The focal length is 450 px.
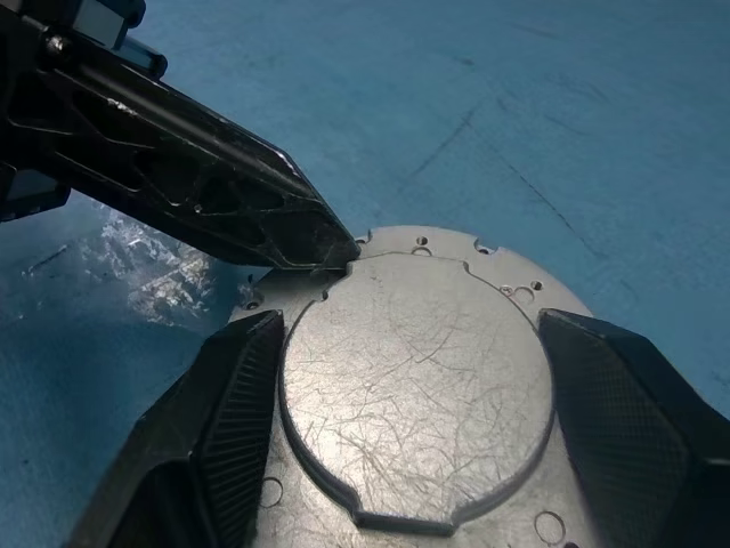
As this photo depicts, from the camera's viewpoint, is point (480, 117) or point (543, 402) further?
point (480, 117)

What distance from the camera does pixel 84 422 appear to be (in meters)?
0.125

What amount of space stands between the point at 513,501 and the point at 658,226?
0.500 feet

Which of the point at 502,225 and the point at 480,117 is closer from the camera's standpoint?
the point at 502,225

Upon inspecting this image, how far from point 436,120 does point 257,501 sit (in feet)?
0.618

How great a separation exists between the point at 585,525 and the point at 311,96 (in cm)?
20.7

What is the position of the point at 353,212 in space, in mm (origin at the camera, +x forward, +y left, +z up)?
(182, 3, 24)

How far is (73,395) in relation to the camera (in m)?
0.130

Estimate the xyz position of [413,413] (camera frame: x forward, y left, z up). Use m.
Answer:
(0.087, -0.010, -0.027)

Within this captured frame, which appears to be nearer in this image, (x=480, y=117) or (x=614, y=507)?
(x=614, y=507)

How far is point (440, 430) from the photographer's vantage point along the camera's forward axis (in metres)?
0.084

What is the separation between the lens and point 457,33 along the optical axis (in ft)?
0.879

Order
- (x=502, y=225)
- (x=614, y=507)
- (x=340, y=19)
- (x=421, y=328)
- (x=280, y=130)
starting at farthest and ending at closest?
(x=340, y=19) > (x=280, y=130) > (x=502, y=225) > (x=421, y=328) > (x=614, y=507)

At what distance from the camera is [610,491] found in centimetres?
7.4

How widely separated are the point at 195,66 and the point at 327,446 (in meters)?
0.223

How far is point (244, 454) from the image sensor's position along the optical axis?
0.247ft

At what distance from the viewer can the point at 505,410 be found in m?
0.087

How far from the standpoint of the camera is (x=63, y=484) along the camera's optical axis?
4.53 inches

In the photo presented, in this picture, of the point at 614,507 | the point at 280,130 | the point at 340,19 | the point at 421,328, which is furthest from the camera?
the point at 340,19

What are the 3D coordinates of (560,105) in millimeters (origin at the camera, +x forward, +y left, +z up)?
(230, -103, 86)

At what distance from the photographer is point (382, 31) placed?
0.871ft
